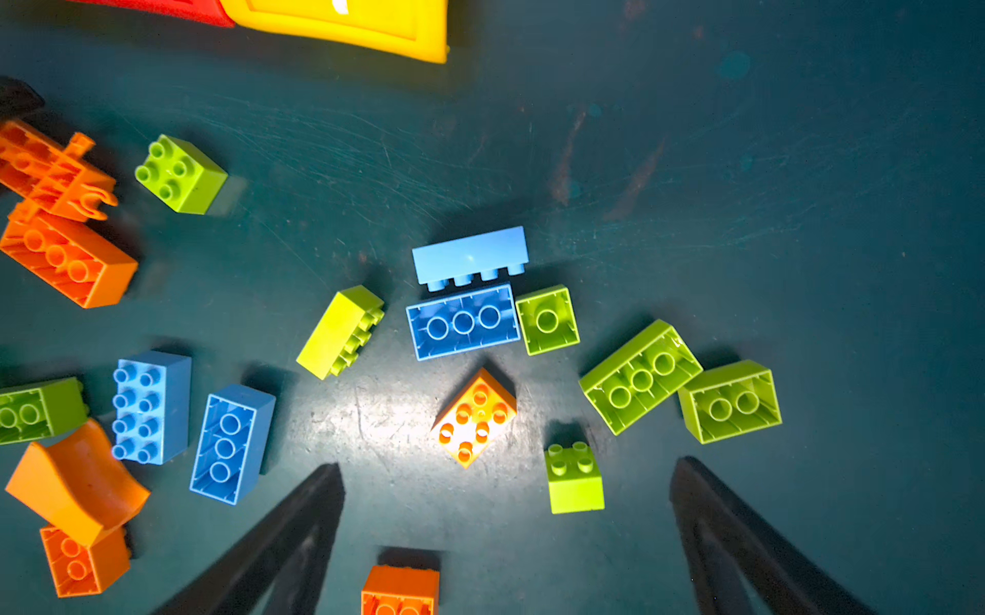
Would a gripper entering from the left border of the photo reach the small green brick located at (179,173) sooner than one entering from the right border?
yes
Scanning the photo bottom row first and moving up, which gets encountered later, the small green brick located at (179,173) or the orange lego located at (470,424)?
the small green brick
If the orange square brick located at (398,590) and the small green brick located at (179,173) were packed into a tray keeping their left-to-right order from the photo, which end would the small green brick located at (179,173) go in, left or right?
left
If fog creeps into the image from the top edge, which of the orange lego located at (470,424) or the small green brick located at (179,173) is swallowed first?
the small green brick
